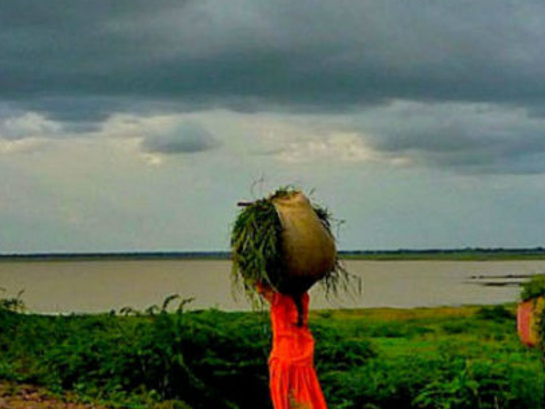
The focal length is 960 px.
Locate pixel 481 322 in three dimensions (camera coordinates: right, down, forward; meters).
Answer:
(6.62, 3.76, 29.91)

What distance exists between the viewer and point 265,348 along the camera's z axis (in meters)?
13.8

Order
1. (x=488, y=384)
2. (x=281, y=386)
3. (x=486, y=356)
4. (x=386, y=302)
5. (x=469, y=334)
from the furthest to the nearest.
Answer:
1. (x=386, y=302)
2. (x=469, y=334)
3. (x=486, y=356)
4. (x=488, y=384)
5. (x=281, y=386)

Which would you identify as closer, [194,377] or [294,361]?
[294,361]

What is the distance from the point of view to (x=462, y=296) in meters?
61.5

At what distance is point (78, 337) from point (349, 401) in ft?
14.3

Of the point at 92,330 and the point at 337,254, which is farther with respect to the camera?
the point at 92,330

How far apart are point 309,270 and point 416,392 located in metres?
4.79

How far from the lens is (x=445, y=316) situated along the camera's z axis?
34652mm

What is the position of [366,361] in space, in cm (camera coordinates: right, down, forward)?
(148, 247, 1501)

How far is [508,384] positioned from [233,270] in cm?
527

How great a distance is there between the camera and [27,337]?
15.2 meters

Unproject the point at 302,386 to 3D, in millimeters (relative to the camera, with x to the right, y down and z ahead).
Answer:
(284, 1684, 8903)

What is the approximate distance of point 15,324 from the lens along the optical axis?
53.2ft

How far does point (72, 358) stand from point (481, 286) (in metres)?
67.6

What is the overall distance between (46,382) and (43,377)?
14cm

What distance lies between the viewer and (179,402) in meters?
12.9

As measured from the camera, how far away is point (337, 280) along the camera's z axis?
9363mm

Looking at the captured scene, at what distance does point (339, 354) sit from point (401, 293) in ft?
166

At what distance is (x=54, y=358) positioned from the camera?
13.5 metres

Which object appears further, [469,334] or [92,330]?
[469,334]

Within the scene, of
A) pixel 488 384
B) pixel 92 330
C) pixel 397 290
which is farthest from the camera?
pixel 397 290

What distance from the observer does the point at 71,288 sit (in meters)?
74.0
